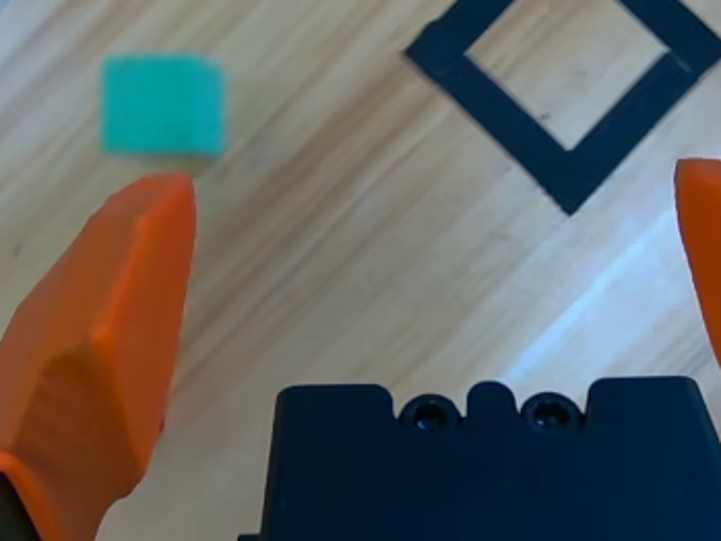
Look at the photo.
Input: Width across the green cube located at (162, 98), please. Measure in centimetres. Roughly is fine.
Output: 5 cm
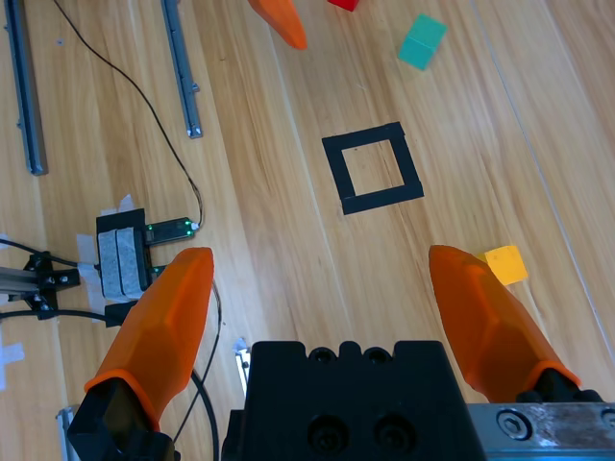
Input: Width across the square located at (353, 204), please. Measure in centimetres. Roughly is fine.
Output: 10 cm
